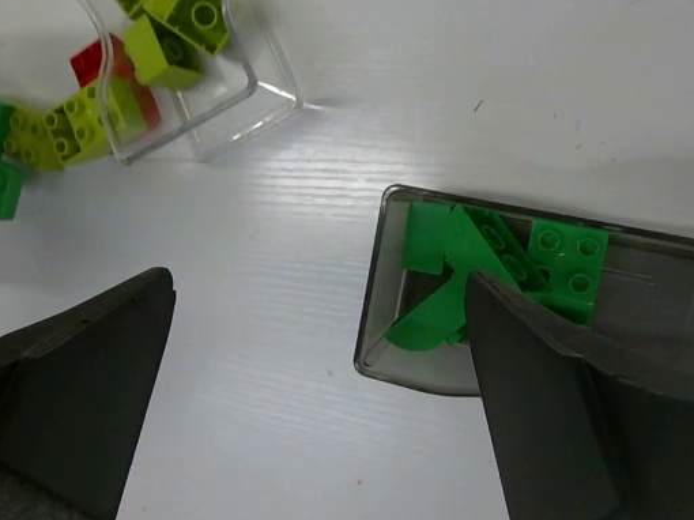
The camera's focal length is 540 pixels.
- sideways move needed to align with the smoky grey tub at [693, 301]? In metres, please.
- 0.166 m right, more or less.
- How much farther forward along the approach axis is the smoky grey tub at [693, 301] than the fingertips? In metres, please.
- Looks like 0.043 m.
